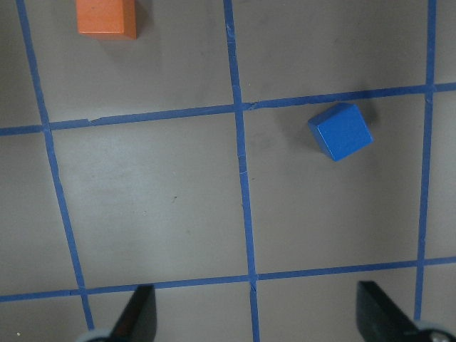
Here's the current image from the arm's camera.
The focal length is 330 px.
finger-to-blue block near (339,130) gap:
10.1 in
